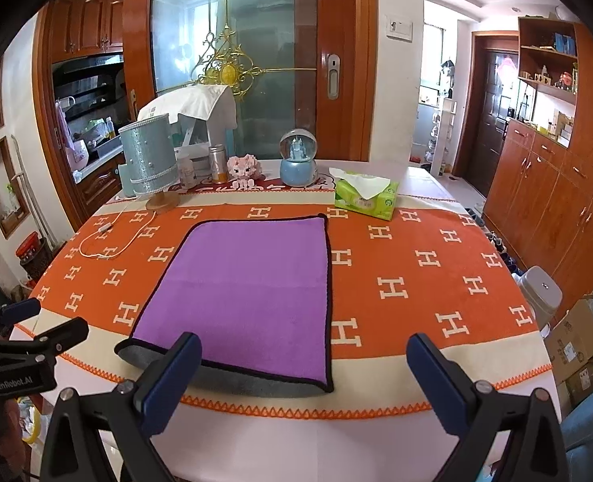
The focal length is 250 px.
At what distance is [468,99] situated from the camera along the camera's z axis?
2132mm

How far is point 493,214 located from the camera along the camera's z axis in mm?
1670

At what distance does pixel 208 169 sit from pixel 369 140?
0.552 m

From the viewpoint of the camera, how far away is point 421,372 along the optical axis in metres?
0.089

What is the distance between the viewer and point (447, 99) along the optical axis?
219.5cm

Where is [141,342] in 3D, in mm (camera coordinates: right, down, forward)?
(-203, 126, 250)

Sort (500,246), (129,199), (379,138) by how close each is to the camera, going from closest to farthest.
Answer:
(129,199) → (379,138) → (500,246)

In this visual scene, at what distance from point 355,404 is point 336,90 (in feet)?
2.756

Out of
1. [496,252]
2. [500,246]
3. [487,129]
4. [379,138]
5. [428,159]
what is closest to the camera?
[496,252]

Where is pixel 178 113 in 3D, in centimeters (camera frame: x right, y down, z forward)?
(-34.2, -37.6, 58.4)

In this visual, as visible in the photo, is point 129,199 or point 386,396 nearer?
point 386,396

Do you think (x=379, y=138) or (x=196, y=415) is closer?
(x=196, y=415)

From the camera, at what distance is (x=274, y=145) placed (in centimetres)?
88.2

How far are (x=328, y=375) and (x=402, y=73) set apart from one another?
0.869m

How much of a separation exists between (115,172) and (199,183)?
1335 millimetres

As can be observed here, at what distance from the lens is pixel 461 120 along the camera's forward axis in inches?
93.80

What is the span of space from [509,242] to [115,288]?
234.6 cm

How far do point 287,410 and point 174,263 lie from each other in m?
0.323

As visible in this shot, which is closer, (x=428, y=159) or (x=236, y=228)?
(x=236, y=228)

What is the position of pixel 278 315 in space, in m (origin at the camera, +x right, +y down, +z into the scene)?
(-0.025, 0.102, 0.326)

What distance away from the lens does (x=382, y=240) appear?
1.511 feet

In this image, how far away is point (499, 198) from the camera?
1.569m

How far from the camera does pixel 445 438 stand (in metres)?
0.171
